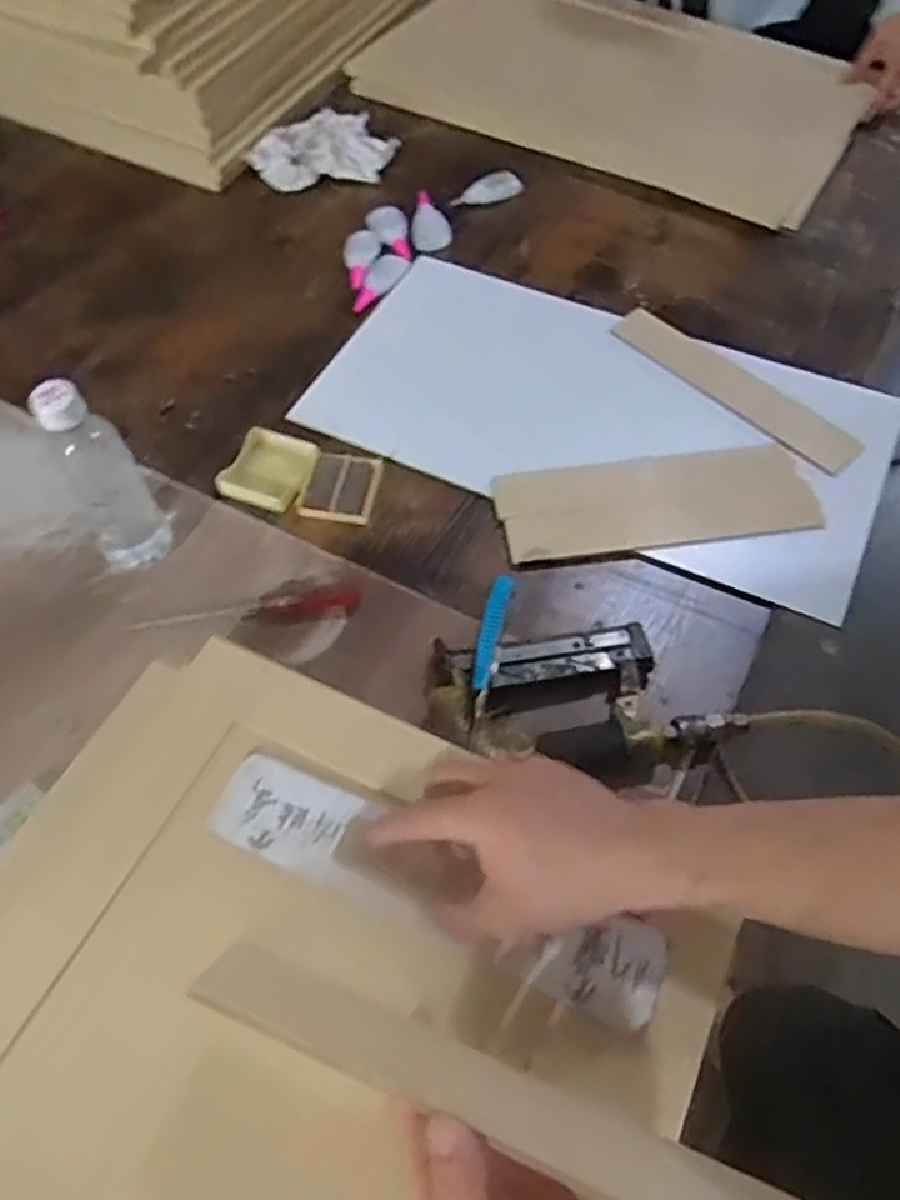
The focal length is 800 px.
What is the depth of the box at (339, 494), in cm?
78.1
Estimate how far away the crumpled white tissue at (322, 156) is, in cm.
104.9
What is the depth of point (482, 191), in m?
1.022
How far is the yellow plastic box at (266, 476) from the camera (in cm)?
79.1
